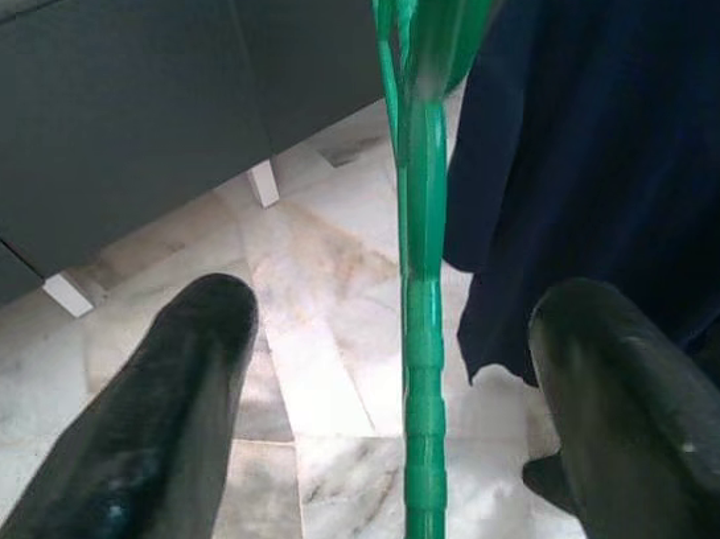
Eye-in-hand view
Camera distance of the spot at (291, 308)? Roughly 90.0 cm
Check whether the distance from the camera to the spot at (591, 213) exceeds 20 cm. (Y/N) Y
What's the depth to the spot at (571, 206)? Roughly 40.3 cm
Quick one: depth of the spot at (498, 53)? Roughly 32.6 cm
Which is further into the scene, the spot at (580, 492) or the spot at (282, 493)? The spot at (282, 493)
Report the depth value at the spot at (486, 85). Roughly 34.1 cm
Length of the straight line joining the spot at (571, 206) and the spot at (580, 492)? Roughly 35.5 cm
